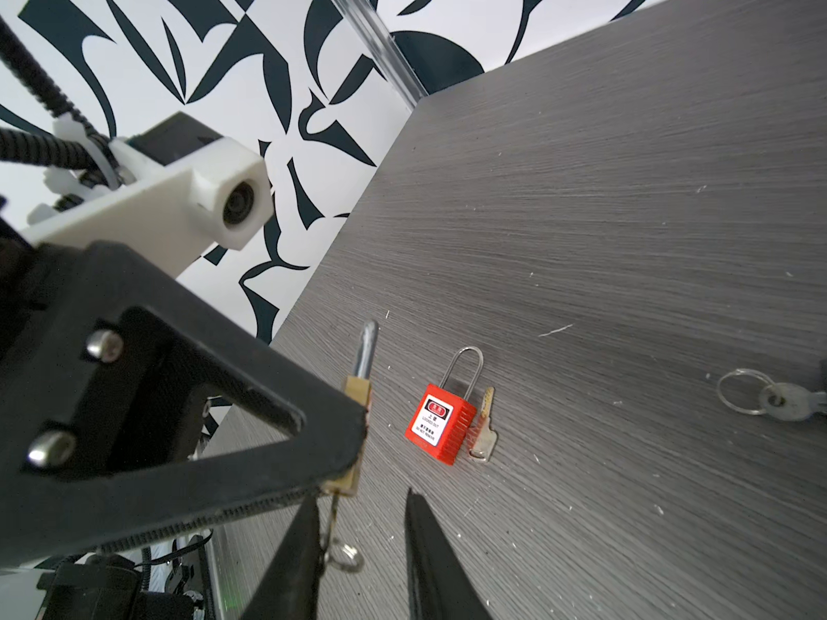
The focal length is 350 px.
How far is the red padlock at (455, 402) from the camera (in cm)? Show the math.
Actual size ≈ 4.1 cm
Opposite edges: (426, 389), (476, 412)
Size in pixels = √((476 - 426)² + (412 - 389)²) = 55 px
Depth = focal length × actual size / size in pixels = 350 × 4.1 / 55 = 26.1 cm
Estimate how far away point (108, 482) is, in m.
0.069
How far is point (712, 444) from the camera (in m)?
0.171
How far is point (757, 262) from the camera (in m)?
0.192
